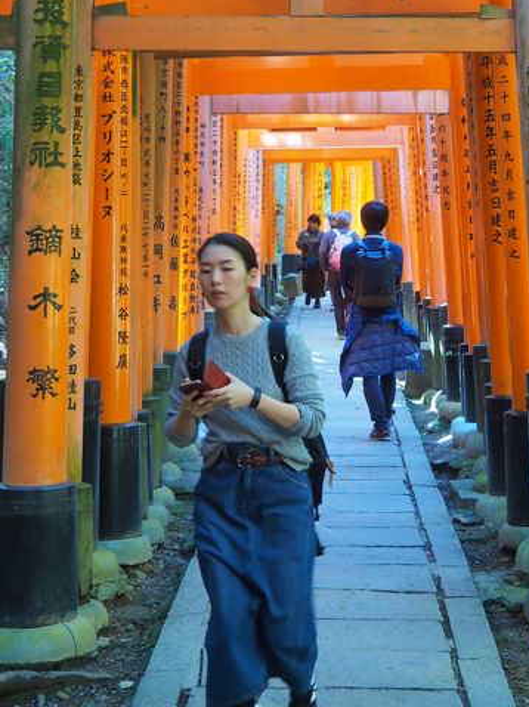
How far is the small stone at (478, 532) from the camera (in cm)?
677.3
